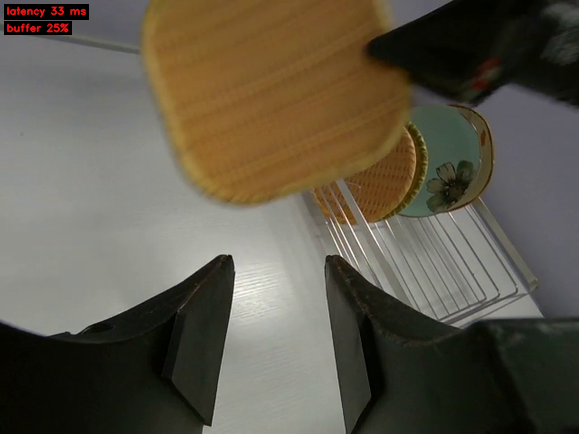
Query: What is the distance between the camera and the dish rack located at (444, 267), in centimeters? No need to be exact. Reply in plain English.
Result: 66 cm or so.
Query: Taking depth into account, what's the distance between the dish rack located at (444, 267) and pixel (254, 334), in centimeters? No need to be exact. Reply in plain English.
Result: Roughly 41 cm in a straight line.
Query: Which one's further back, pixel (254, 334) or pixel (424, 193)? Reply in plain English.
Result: Pixel (424, 193), I'd say.
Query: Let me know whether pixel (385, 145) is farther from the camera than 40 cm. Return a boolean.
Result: false
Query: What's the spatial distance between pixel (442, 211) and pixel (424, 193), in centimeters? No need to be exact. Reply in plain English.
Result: The distance is about 4 cm.
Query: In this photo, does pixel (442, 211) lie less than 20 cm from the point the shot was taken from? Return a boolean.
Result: false
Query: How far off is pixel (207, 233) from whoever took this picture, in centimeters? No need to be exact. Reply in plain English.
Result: 47 cm, roughly.
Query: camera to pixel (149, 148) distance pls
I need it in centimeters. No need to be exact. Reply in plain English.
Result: Close to 50 cm.
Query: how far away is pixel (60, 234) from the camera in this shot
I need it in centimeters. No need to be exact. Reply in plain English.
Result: Around 38 cm.
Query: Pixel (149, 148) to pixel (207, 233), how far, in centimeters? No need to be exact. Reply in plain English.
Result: I'd say 15 cm.
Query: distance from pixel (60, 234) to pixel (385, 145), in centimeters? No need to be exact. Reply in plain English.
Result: Somewhere around 35 cm.
